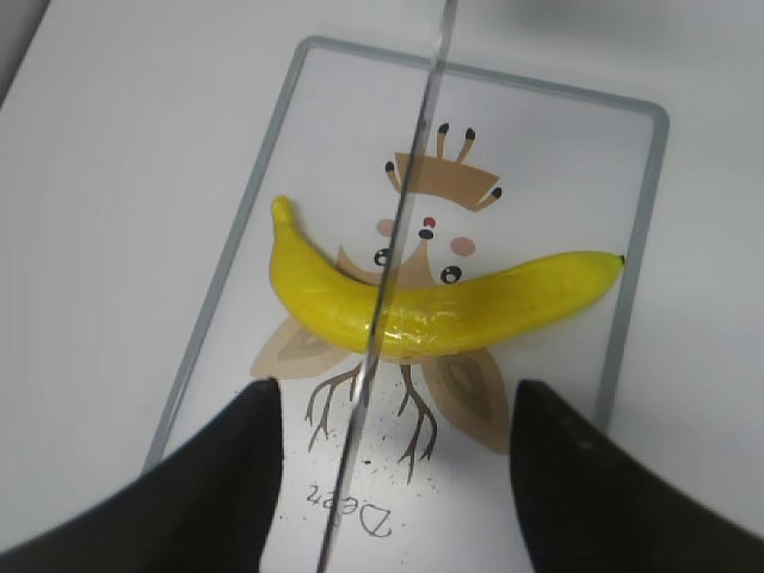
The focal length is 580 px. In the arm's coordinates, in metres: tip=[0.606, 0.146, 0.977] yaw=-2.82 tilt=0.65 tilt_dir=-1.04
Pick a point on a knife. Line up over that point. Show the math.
Knife: at (359, 405)
Where the gripper would land: (447, 434)
Offset right in the image ≈ -0.046 m
Offset up in the image ≈ 0.014 m
Image right, in the arm's axes = (cos(yaw), sin(yaw)) = (cos(-2.82), sin(-2.82)) = (-0.949, -0.316)
Image up, in the arm's axes = (-sin(yaw), cos(yaw)) = (0.316, -0.949)
Move = offset right × image right + offset up × image up = -0.046 × (-0.949, -0.316) + 0.014 × (0.316, -0.949) = (0.048, 0.001) m
Goal = tip + move = (0.606, 0.146) + (0.048, 0.001) = (0.654, 0.147) m
Length of the move = √(0.048² + 0.001²) = 0.048 m
Lined up before the move (within 0.02 m)? 0.048 ≥ 0.02, so no
